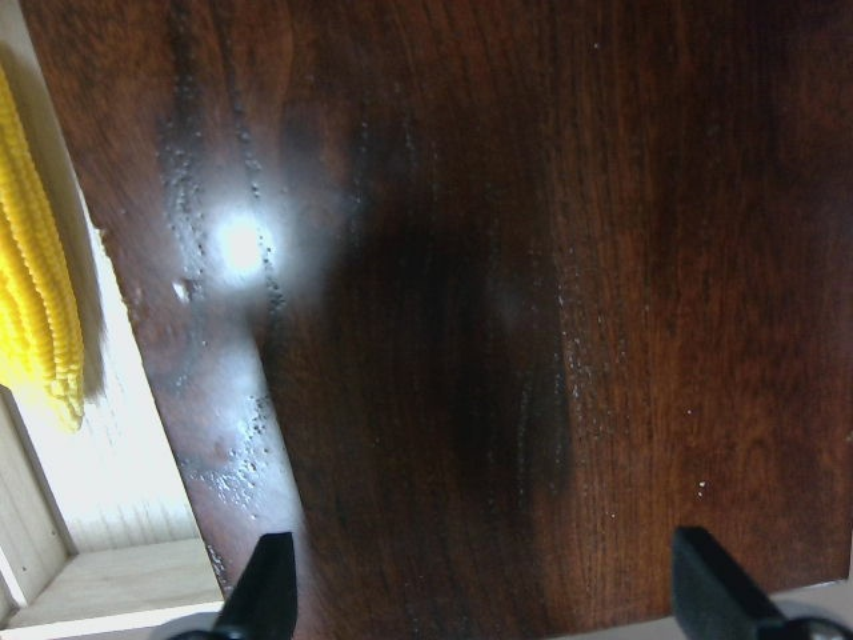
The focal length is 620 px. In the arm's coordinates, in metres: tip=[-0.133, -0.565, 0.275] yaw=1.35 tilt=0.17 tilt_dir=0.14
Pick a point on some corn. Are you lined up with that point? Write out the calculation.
Corn: pixel (40, 320)
Where the gripper would land: (452, 425)
Offset right in the picture ≈ -0.166 m
Offset up in the picture ≈ 0.033 m
Picture right, in the arm's axes = (cos(yaw), sin(yaw)) = (cos(1.35), sin(1.35)) = (0.219, 0.976)
Picture up, in the arm's axes = (-sin(yaw), cos(yaw)) = (-0.976, 0.219)
Move = offset right × picture right + offset up × picture up = -0.166 × (0.219, 0.976) + 0.033 × (-0.976, 0.219) = (-0.069, -0.155) m
New position = tip + move = (-0.133, -0.565) + (-0.069, -0.155) = (-0.202, -0.720) m
Length of the move = √((-0.069)² + (-0.155)²) = 0.170 m
Lined up (within 0.02 m)? 0.170 ≥ 0.02, so no
